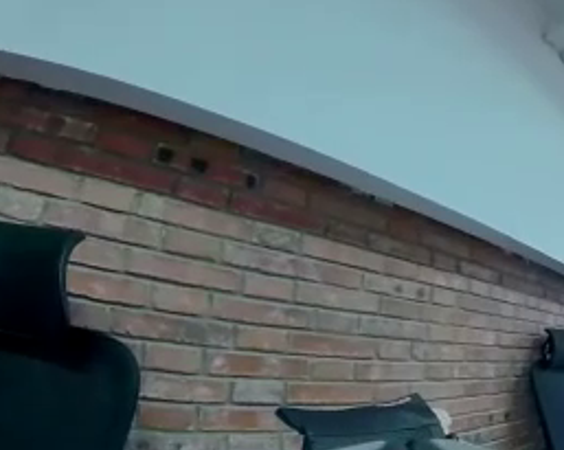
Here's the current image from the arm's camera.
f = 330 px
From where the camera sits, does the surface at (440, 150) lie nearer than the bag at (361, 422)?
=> no
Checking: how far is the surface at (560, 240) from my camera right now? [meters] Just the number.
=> 0.993
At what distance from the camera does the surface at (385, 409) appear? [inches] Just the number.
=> 18.7
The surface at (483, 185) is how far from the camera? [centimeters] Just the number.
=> 87.8
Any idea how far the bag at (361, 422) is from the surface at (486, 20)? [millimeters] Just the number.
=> 1526
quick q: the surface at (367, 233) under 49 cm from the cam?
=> no
